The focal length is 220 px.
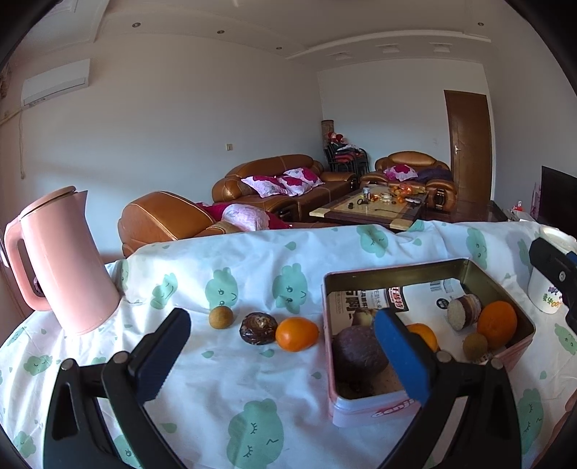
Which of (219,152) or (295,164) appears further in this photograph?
(295,164)

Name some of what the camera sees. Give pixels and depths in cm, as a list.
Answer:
- cloud-print cloth [251,364]: 18.2 cm

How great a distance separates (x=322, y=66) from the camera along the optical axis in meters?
3.654

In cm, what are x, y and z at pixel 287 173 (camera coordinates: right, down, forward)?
(-1.7, -83.9, 299.0)

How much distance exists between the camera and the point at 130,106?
5.207 ft

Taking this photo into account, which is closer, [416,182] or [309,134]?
[416,182]

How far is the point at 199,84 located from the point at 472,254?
3.048 m

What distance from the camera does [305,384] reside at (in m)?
0.157

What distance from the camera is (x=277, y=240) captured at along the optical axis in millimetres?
297

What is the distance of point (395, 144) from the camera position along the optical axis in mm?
3655

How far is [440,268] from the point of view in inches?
8.98

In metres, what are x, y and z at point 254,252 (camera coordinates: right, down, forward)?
(-0.046, 0.023, 0.295)

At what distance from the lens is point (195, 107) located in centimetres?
220.4

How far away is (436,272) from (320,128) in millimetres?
4608

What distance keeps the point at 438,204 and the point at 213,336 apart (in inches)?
133.51

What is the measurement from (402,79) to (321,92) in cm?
179.8

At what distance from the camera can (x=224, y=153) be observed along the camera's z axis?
8.747ft

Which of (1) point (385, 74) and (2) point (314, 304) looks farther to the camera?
(1) point (385, 74)
